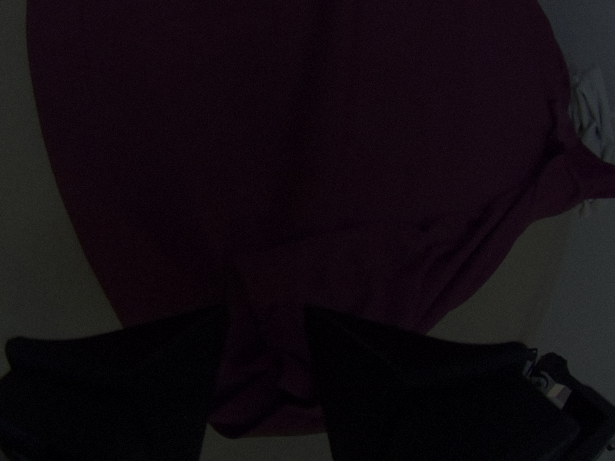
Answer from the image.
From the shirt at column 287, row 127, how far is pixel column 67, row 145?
~0.086 meters

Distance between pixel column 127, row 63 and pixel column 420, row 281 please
~0.171 meters

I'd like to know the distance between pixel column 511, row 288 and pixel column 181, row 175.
~0.402 meters

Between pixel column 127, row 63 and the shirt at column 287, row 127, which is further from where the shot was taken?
the shirt at column 287, row 127

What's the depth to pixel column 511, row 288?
~0.321 meters

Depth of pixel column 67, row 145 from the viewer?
~0.074 meters

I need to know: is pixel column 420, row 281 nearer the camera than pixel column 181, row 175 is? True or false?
false

